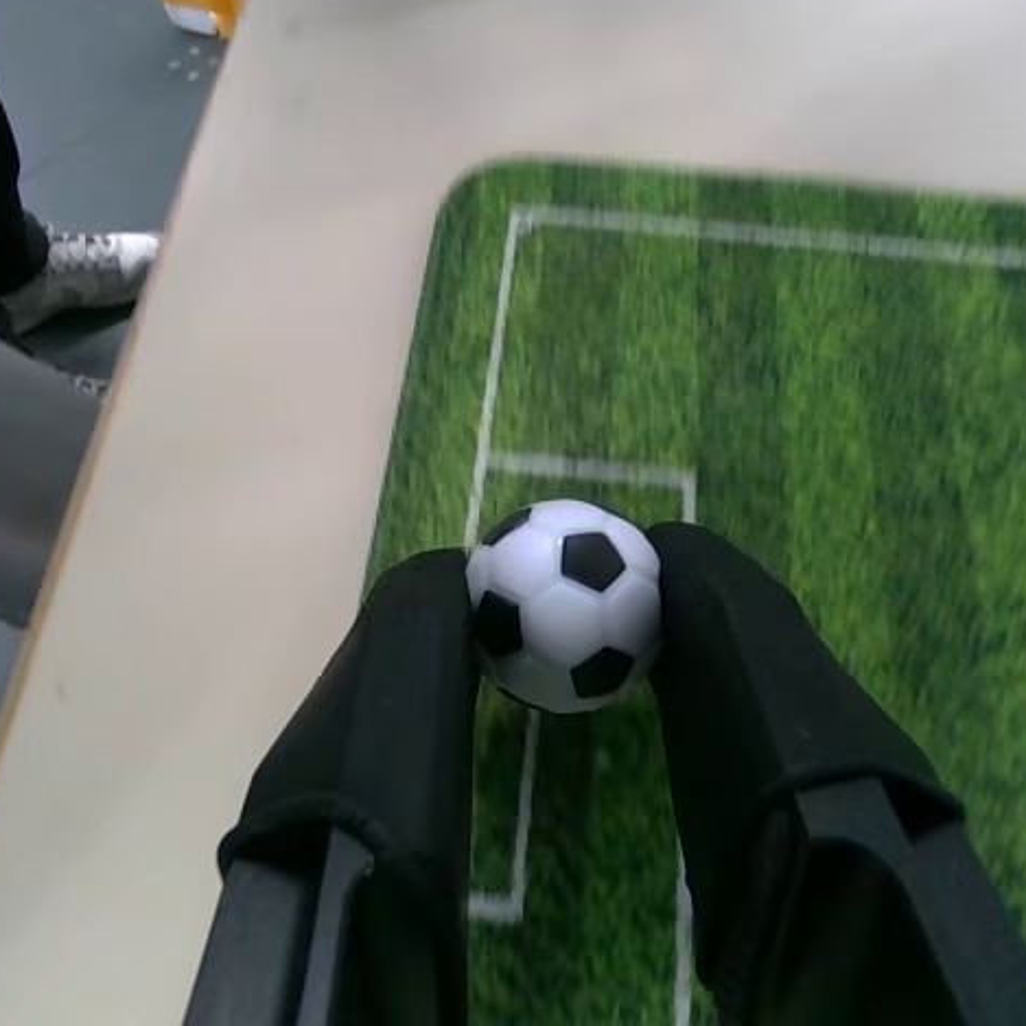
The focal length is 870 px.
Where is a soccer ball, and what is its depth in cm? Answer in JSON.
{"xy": [569, 600], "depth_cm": 8.3}
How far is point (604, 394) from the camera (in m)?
0.13
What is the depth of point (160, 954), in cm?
9.8
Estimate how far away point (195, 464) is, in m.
0.13
